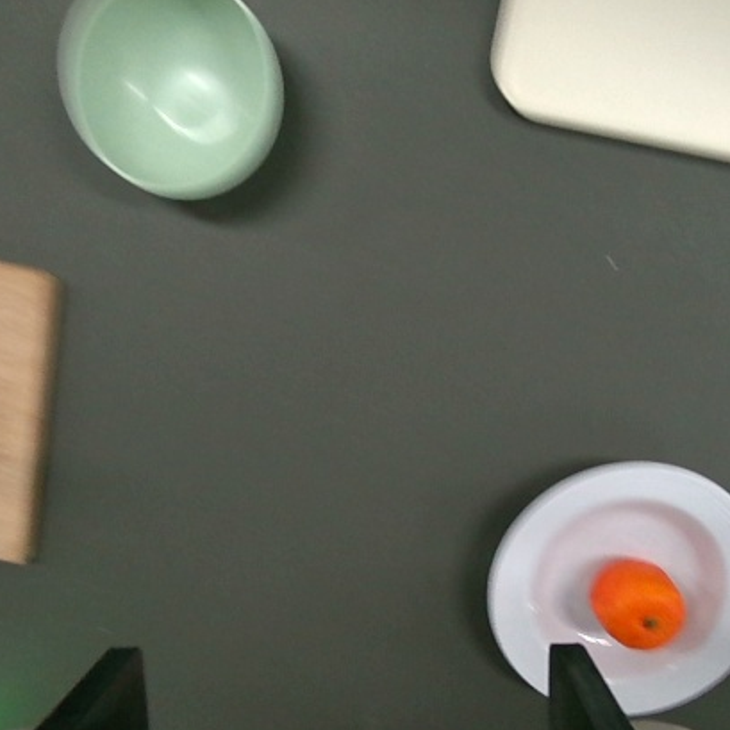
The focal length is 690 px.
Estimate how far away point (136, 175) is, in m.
0.461
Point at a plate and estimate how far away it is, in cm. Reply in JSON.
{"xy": [707, 529], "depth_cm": 54.5}
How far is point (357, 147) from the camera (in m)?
0.498
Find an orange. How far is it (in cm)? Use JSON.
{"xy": [638, 602], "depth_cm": 52.5}
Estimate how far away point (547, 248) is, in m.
0.515
